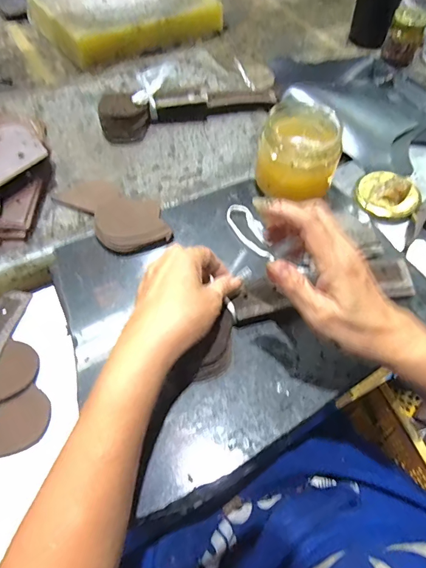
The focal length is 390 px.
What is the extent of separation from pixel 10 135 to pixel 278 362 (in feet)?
1.207

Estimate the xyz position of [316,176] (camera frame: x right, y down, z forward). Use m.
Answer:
(0.105, -0.109, 0.395)

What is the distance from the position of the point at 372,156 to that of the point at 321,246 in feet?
1.180

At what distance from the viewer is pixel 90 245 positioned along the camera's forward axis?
0.400 metres

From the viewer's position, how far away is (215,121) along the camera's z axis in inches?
20.74

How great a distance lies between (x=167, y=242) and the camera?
0.402 meters

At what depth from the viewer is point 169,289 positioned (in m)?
0.280

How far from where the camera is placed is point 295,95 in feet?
1.931

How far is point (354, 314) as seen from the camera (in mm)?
261

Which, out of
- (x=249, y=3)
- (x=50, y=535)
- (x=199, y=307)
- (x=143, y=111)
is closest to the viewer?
(x=50, y=535)

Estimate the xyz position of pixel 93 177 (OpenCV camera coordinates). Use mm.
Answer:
(-140, -125, 472)

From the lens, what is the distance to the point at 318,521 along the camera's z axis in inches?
12.68

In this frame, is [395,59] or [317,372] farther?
[395,59]

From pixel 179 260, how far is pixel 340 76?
1.609 feet

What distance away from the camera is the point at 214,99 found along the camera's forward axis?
534 mm

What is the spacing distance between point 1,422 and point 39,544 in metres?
0.163

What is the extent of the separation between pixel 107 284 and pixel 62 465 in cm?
18.3

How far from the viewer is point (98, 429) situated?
23.4 cm

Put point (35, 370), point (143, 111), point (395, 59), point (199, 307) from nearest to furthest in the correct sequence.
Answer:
point (199, 307) < point (35, 370) < point (143, 111) < point (395, 59)

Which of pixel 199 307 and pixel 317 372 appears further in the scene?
pixel 317 372

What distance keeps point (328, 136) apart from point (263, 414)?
30.4 centimetres

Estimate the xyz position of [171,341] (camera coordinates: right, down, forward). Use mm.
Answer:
(-28, 38, 261)

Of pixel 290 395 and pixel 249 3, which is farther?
pixel 249 3
